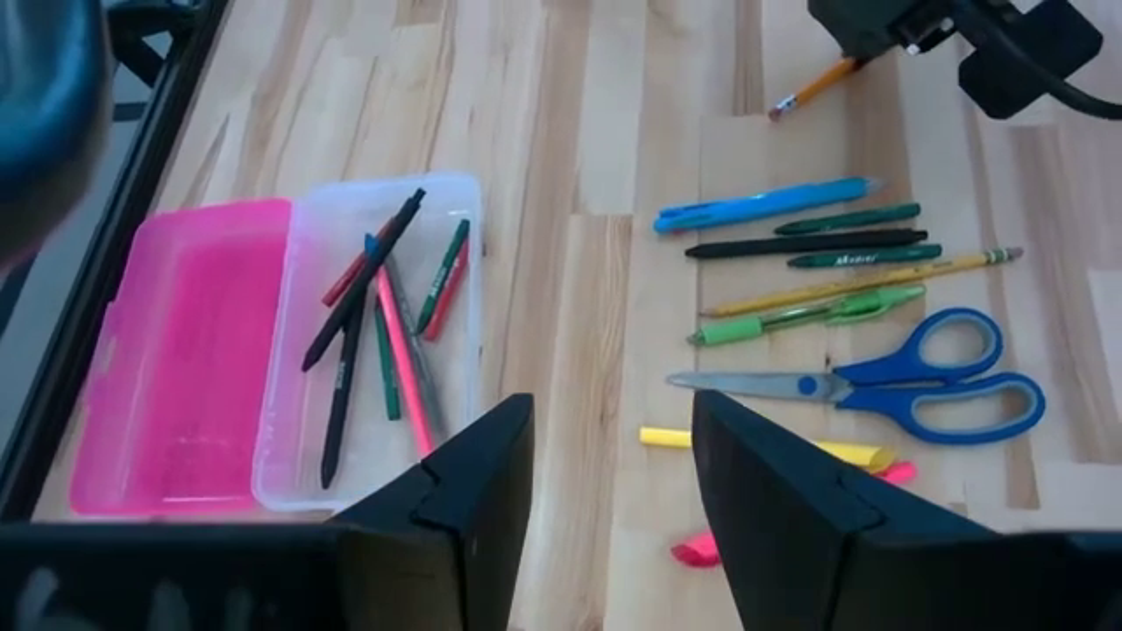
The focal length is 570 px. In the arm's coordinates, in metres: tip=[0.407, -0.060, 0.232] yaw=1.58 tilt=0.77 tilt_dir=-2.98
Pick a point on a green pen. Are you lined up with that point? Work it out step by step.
Green pen: pixel (866, 305)
Going straight down, the gripper lands at: (646, 519)
Error right in the picture ≈ 0.138 m
Error up in the picture ≈ 0.116 m
Picture right, in the arm's axes = (cos(yaw), sin(yaw)) = (cos(1.58), sin(1.58)) = (-0.009, 1.000)
Picture up, in the arm's axes = (-sin(yaw), cos(yaw)) = (-1.000, -0.009)
Move = error right × picture right + error up × picture up = 0.138 × (-0.009, 1.000) + 0.116 × (-1.000, -0.009) = (-0.117, 0.137) m
Goal = tip + move = (0.407, -0.060) + (-0.117, 0.137) = (0.290, 0.077) m
Distance to move = √((-0.117)² + 0.137²) = 0.180 m
Lined up (within 0.02 m)? 0.180 ≥ 0.02, so no
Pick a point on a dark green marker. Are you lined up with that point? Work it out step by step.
Dark green marker: pixel (917, 253)
Going straight down, the gripper lands at: (646, 519)
Error right in the picture ≈ 0.173 m
Error up in the picture ≈ 0.148 m
Picture right, in the arm's axes = (cos(yaw), sin(yaw)) = (cos(1.58), sin(1.58)) = (-0.009, 1.000)
Picture up, in the arm's axes = (-sin(yaw), cos(yaw)) = (-1.000, -0.009)
Move = error right × picture right + error up × picture up = 0.173 × (-0.009, 1.000) + 0.148 × (-1.000, -0.009) = (-0.150, 0.172) m
Goal = tip + move = (0.407, -0.060) + (-0.150, 0.172) = (0.257, 0.112) m
Distance to move = √((-0.150)² + 0.172²) = 0.228 m
Lined up (within 0.02 m)? 0.228 ≥ 0.02, so no
